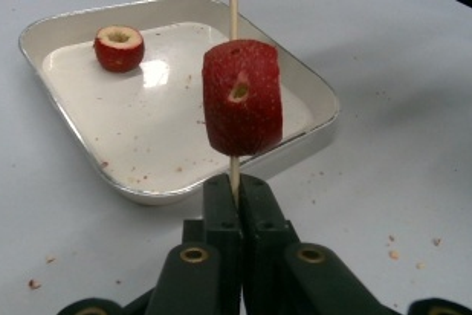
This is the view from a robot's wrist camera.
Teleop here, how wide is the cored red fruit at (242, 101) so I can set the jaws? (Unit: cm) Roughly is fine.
around 2 centimeters
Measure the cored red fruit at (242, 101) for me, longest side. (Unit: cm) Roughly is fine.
around 3 centimeters
